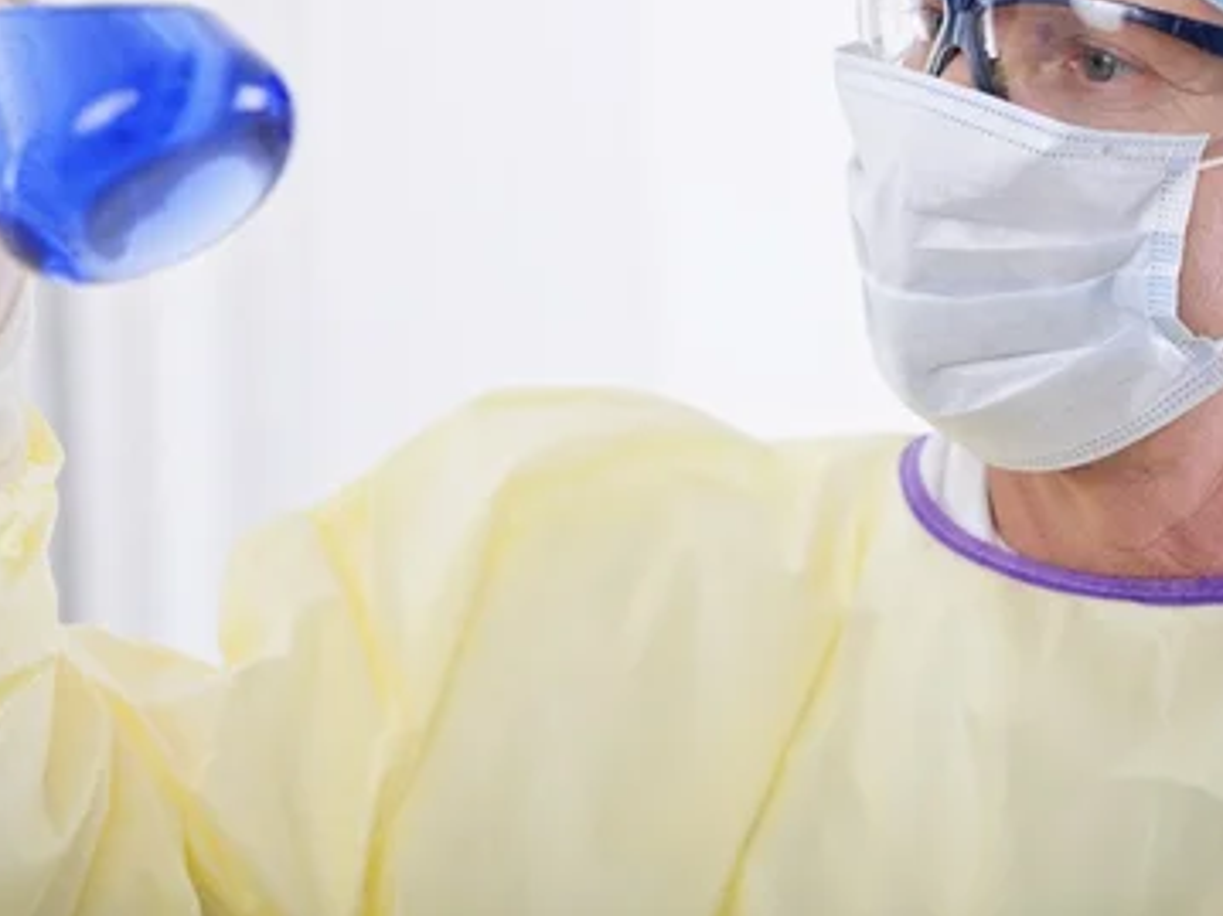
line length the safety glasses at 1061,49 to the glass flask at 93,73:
0.333 meters
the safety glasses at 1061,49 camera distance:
1.051 meters
